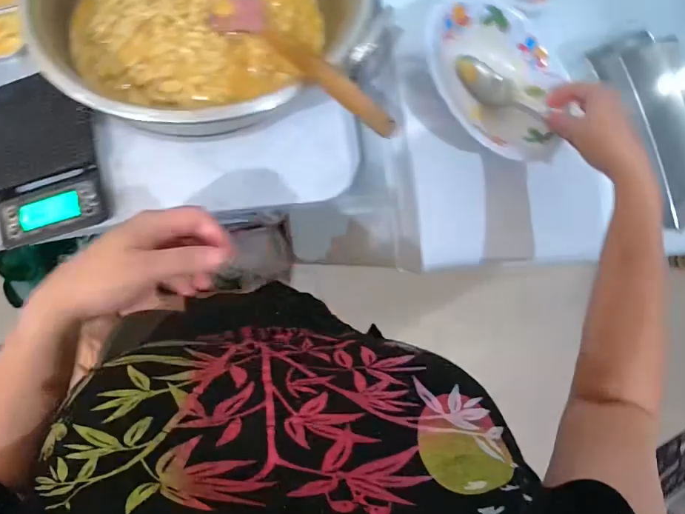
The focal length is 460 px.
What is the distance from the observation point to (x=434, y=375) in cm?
26.2

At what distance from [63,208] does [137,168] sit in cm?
9.1

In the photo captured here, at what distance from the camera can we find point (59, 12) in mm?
324

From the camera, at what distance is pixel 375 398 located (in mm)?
234

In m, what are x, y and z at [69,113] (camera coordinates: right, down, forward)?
(-0.286, -0.168, 0.417)

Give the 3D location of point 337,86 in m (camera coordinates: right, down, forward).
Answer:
(0.001, -0.117, 0.298)

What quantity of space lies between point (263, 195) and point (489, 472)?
37.7cm

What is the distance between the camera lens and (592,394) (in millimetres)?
310

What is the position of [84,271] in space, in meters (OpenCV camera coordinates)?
(-0.163, 0.007, 0.257)

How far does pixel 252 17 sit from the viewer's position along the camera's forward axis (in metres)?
0.432

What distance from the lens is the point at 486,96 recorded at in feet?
1.451

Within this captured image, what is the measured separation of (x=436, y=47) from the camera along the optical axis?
1.280 ft

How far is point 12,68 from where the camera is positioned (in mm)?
417

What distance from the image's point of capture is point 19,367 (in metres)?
0.232

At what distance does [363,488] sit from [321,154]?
0.384m
